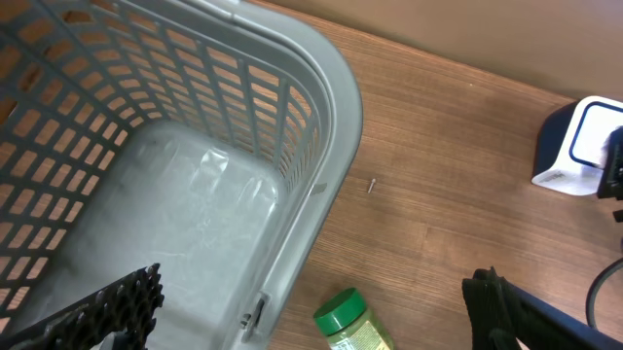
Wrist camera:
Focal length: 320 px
How far are the pincers' tips from the grey basket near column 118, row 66?
Options: 70.6 cm | 34.1 cm
34.1 cm

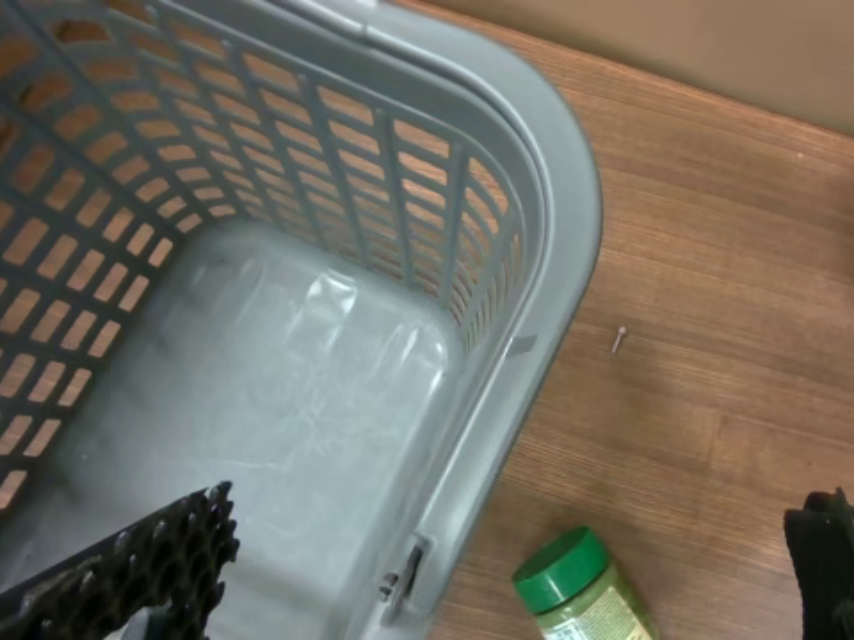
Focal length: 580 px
How far are the pincers' tips from the grey basket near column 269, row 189?
Options: 58.9 cm | 33.4 cm | 103.7 cm | 19.0 cm
33.4 cm

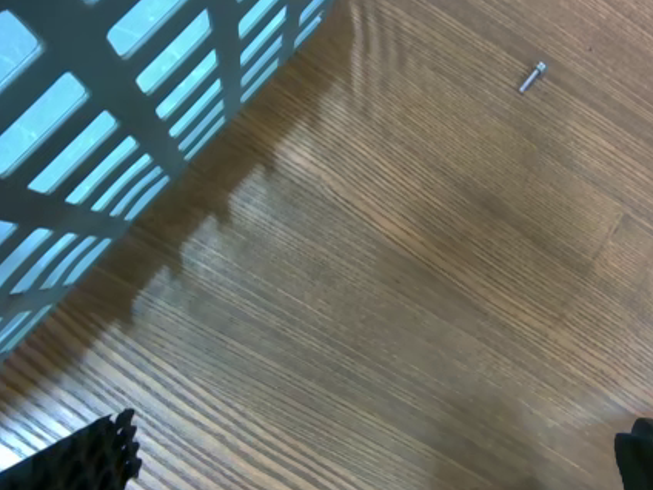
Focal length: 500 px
How far are the pincers' tips from the grey basket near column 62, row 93?
Options: 14.6 cm | 22.8 cm | 35.5 cm | 9.4 cm
9.4 cm

